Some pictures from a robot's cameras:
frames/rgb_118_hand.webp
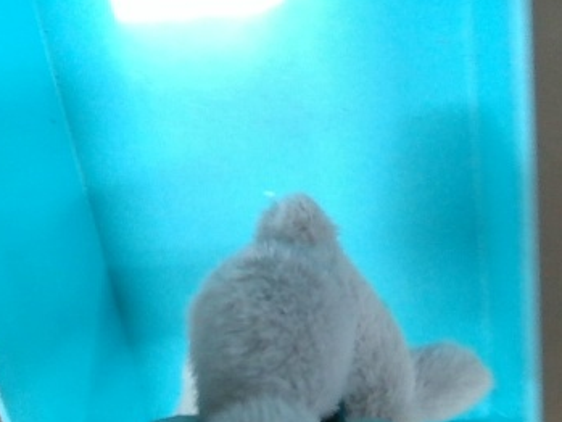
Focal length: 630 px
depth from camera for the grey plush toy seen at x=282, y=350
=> 5.6 inches
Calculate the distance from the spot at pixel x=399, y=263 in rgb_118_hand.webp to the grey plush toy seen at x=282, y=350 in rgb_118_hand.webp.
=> 8.3 inches
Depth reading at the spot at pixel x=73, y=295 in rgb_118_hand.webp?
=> 13.9 inches
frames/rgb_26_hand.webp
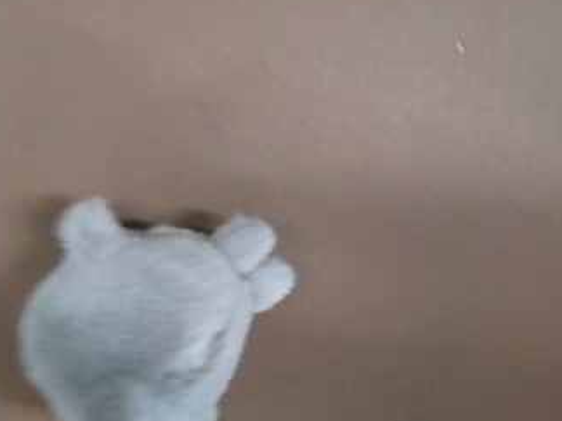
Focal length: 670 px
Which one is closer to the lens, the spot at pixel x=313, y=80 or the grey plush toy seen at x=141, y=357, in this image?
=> The grey plush toy seen at x=141, y=357
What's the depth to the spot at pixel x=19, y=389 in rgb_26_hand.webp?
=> 11.1 inches
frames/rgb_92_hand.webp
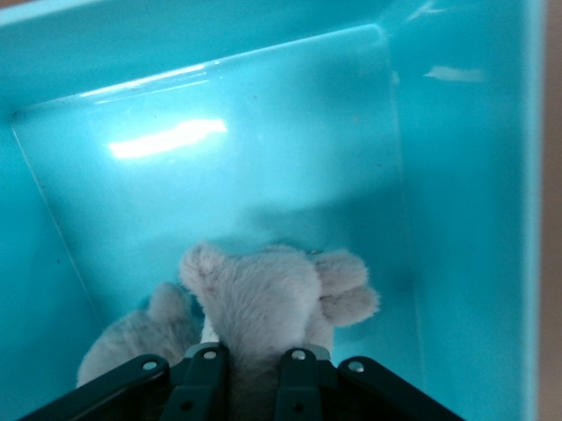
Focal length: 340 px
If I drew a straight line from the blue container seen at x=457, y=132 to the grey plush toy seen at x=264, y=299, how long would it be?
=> 4.1 inches
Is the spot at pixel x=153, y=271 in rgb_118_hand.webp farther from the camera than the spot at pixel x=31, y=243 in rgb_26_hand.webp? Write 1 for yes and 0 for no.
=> 1
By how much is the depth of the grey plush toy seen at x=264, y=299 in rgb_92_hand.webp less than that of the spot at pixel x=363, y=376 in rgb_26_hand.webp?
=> 8.4 inches
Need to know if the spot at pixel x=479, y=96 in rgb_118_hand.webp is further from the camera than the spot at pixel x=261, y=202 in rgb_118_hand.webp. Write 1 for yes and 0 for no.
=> 0
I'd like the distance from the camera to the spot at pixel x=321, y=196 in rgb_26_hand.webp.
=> 12.4 inches
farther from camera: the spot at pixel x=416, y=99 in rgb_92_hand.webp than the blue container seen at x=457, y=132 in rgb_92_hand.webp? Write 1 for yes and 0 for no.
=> 1
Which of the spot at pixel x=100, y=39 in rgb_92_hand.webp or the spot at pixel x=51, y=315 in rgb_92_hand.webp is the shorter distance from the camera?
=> The spot at pixel x=100, y=39 in rgb_92_hand.webp
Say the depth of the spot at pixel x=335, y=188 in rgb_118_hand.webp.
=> 13.1 inches
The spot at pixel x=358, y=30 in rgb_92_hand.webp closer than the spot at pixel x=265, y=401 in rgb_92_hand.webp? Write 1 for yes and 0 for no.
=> 0
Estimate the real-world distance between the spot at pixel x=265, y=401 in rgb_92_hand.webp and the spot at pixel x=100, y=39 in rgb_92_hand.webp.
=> 5.4 inches
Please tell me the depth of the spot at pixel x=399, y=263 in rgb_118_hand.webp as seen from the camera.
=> 13.5 inches
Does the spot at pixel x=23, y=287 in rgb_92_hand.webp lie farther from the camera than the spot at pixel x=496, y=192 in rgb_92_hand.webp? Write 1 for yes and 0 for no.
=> 1
